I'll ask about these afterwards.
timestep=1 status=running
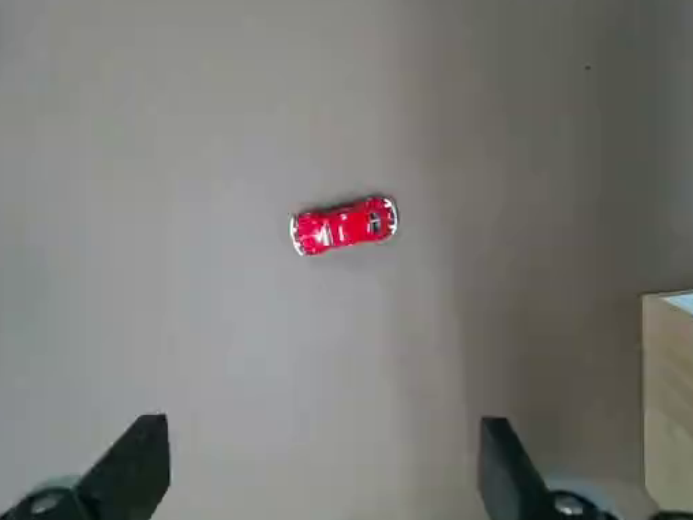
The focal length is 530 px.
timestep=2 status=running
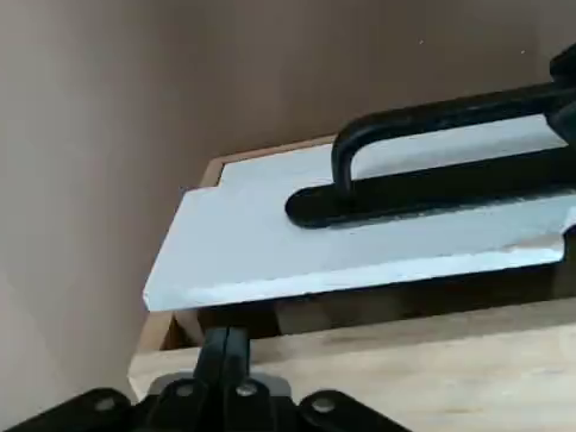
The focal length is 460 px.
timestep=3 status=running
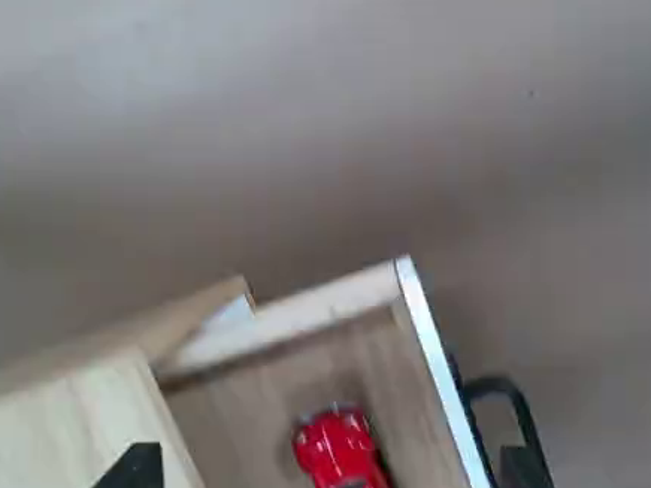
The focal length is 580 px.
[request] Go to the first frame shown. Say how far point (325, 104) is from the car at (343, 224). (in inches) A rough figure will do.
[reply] Close to 5 in.
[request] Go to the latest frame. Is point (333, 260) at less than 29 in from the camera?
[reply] Yes
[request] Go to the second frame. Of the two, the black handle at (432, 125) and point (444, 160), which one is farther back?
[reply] Point (444, 160) lies farther out.
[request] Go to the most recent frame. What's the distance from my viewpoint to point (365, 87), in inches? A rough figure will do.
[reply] Its depth is about 18 in.
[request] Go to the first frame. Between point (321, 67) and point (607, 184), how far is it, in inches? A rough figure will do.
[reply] Approximately 14 in.
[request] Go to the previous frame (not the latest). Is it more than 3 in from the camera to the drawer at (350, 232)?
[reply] Yes
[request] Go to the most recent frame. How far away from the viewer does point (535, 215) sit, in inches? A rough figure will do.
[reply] It's 18 in away.
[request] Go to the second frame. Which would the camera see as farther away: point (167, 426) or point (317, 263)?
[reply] Point (317, 263), I'd say.
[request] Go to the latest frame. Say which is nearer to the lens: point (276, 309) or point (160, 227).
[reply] Point (276, 309) is closest.
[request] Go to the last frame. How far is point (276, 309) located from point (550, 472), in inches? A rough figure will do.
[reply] My estimate is 12 in.
